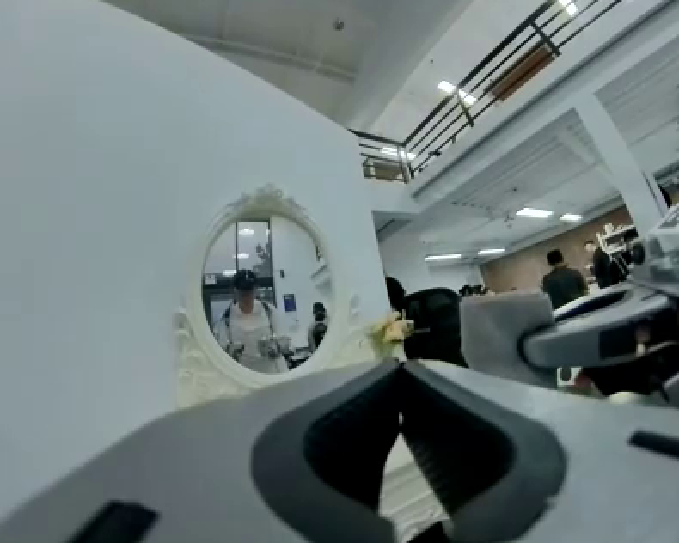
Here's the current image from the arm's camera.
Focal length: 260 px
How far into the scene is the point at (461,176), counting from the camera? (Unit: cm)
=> 276
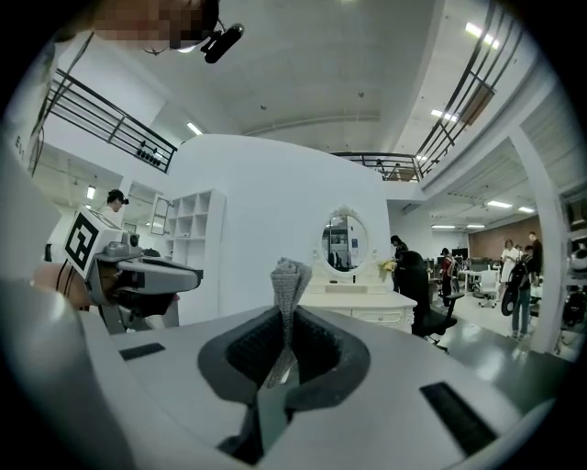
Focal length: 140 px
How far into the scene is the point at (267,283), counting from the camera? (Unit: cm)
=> 147
